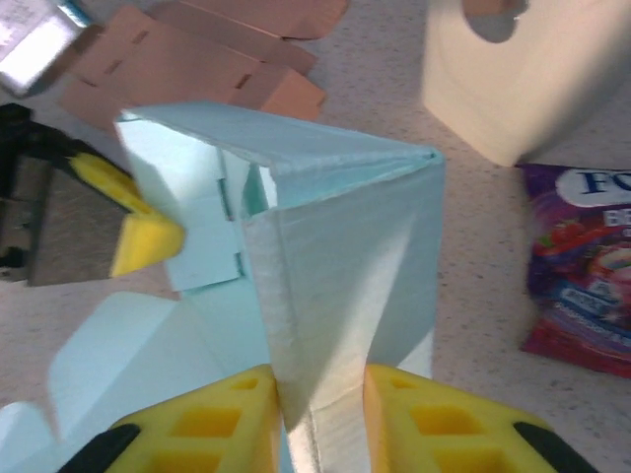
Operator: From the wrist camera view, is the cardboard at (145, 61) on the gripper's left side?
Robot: yes
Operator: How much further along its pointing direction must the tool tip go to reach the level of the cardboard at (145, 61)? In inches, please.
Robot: ~14.9 inches
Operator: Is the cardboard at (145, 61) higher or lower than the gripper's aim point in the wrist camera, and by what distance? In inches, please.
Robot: up: 2.5 inches
